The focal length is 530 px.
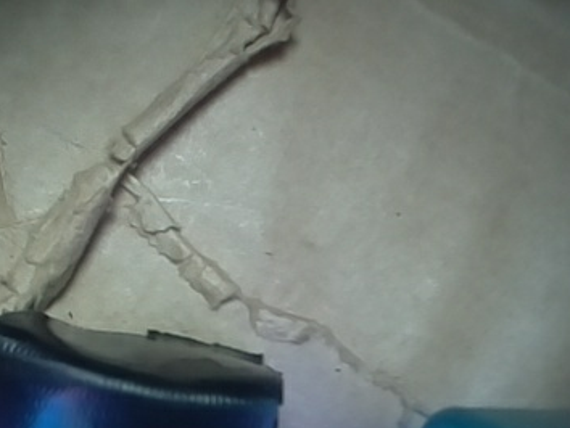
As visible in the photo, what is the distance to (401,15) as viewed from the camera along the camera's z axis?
0.102 metres

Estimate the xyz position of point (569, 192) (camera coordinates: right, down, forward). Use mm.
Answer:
(48, -4, 99)

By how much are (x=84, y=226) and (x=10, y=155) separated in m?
0.018

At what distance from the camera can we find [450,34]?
0.336ft

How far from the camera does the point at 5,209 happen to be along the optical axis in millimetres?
82

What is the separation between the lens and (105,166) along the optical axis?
0.087 metres

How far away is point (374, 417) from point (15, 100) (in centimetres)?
8.0

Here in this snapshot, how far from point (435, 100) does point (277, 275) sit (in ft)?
0.135

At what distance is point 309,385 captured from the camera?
0.279ft

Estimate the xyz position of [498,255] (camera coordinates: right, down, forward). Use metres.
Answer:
(0.035, 0.007, 0.095)

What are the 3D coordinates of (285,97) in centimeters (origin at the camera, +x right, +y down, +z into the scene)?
(0.0, -2.0, 9.5)

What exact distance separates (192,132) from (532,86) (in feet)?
0.197

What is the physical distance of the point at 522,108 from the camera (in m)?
0.101

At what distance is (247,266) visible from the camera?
0.288 feet

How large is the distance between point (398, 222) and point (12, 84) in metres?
0.070

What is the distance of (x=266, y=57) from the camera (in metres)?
0.097

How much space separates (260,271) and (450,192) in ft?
0.114

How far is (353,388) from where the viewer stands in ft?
0.282
